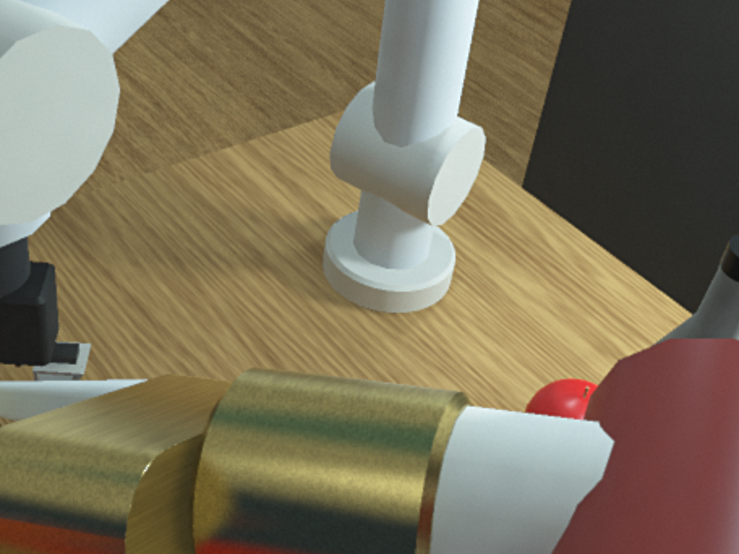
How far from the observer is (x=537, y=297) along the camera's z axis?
1.093 metres

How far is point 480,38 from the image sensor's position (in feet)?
9.380

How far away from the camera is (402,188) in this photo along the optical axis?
0.959m

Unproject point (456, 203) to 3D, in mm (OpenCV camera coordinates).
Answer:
(80, -68, 1012)

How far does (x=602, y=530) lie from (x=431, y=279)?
765 millimetres

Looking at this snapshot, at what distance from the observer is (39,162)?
1.666 feet

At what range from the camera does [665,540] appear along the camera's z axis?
0.861 ft

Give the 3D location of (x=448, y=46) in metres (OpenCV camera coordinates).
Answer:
(0.064, -0.187, 0.888)

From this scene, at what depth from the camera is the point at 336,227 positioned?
1.080m

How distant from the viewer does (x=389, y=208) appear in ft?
3.274

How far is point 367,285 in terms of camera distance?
1026 millimetres

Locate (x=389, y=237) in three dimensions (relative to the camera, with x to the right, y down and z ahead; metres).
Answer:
(0.019, -0.037, 1.018)

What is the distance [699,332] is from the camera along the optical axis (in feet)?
2.351
